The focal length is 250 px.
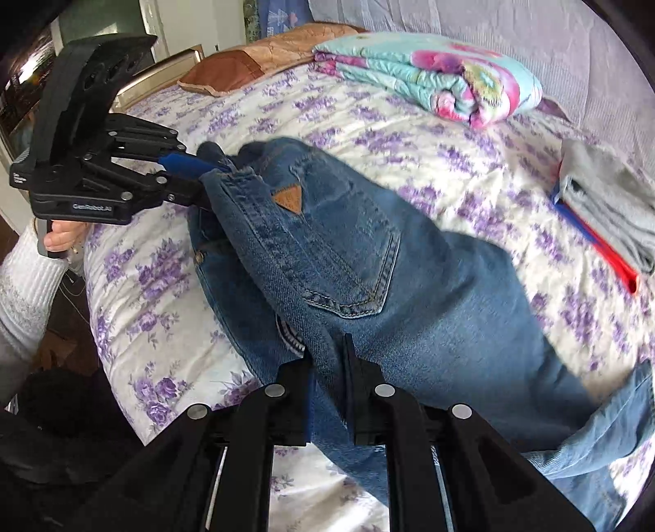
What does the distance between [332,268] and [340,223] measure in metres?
0.034

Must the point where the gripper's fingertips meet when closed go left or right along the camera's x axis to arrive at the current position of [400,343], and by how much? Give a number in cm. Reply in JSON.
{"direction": "right", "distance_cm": 3.7}

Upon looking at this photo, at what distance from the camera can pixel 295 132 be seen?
28.9cm

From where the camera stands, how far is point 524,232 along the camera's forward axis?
212 millimetres

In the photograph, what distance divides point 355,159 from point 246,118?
0.211 m

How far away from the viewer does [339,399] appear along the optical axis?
0.304 ft

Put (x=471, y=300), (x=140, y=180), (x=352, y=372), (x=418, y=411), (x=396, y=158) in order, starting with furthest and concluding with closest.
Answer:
(x=396, y=158) > (x=471, y=300) > (x=140, y=180) > (x=352, y=372) > (x=418, y=411)

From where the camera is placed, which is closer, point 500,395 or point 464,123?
point 500,395

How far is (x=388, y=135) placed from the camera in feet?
0.914

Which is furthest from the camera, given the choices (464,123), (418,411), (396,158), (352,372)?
(464,123)

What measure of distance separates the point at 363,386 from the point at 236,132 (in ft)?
1.196

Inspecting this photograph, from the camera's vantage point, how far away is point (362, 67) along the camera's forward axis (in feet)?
1.205

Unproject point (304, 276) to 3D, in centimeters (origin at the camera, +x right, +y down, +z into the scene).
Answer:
(-1.3, -0.1, 13.8)

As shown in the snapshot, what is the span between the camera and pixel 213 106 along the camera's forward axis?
36.8cm

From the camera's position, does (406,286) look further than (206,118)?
No

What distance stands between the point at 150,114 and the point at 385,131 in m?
0.585

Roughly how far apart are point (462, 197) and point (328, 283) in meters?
0.189

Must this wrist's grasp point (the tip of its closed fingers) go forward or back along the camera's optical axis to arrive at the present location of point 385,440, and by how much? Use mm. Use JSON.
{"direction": "back", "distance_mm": 68}

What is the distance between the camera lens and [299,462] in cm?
12.8

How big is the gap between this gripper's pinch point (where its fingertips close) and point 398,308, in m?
0.044

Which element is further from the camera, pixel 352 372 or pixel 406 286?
pixel 406 286

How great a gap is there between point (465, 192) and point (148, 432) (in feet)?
1.188

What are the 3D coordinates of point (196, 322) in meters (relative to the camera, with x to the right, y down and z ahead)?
(-0.095, 0.031, 0.162)

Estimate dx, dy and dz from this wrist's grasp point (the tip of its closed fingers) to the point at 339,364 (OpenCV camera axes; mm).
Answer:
(3, -2, -31)

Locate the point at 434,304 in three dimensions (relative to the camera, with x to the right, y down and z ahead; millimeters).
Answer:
(63, 15, 141)

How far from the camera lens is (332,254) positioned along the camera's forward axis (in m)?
0.149

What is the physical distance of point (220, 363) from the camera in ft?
0.496
